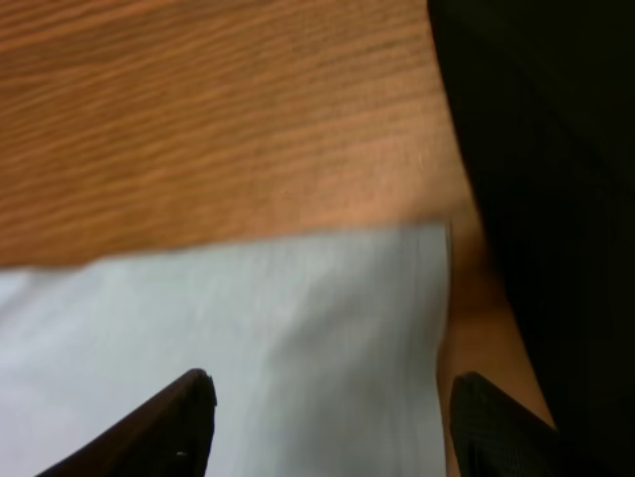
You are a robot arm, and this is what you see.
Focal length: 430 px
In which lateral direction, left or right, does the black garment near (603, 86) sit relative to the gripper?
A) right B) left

A

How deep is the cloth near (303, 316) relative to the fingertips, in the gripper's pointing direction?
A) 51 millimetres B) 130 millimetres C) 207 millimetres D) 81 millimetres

A

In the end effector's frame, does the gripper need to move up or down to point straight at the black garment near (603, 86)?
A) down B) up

B

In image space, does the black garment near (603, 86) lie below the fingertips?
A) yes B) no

B

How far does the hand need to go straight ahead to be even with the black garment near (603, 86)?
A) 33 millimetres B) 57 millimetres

B

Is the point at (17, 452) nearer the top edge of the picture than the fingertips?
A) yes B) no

B

